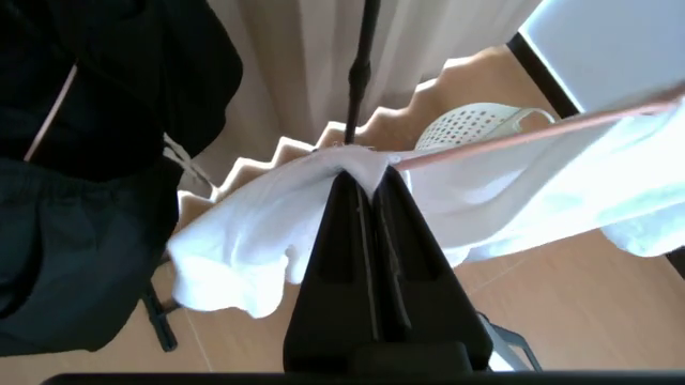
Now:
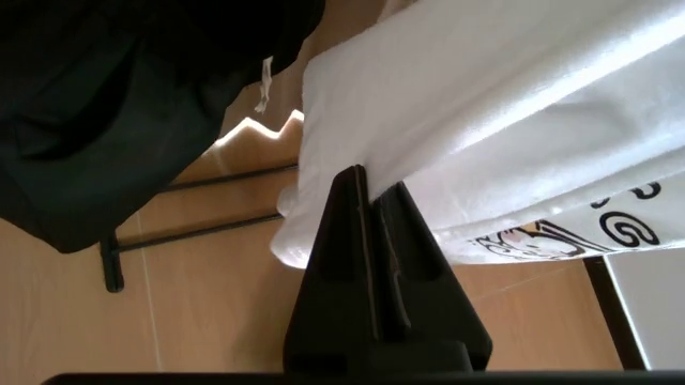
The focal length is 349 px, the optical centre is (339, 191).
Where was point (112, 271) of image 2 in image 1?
[163, 332]
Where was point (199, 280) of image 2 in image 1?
[239, 322]
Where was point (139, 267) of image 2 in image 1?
[186, 325]
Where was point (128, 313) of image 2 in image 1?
[187, 367]
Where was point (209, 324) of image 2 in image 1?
[258, 360]
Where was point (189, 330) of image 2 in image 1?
[243, 369]
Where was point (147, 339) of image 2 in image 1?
out of view
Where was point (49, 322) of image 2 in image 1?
out of view
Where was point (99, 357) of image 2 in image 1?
out of view
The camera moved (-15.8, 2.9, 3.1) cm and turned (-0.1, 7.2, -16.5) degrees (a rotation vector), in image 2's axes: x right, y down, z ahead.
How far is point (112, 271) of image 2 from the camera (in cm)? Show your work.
Same point in image 1: (163, 332)
Lens distortion: small
Corrected for the turn = (163, 332) rotated by (0.1, -7.2, 16.5) degrees = (68, 276)
Parallax in x = 68 - 112 = -44 px
Pixels from centre = 68 - 339 = -271 px
Depth = (focal length * move right - pixels from centre * move ahead) / parallax = (349 * (-15.8) - (-271) * 3.1) / (-44) = (-5514.2 - (-840.1)) / (-44) = -4674.1 / (-44) = 106.2 cm
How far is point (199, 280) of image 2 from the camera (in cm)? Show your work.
Same point in image 1: (239, 322)
Lens distortion: small
Corrected for the turn = (239, 322) rotated by (0.1, -7.2, 16.5) degrees = (155, 286)
Parallax in x = 155 - 199 = -44 px
Pixels from centre = 155 - 339 = -184 px
Depth = (focal length * move right - pixels from centre * move ahead) / parallax = (349 * (-15.8) - (-184) * 3.1) / (-44) = (-5514.2 - (-570.4)) / (-44) = -4943.8 / (-44) = 112.4 cm
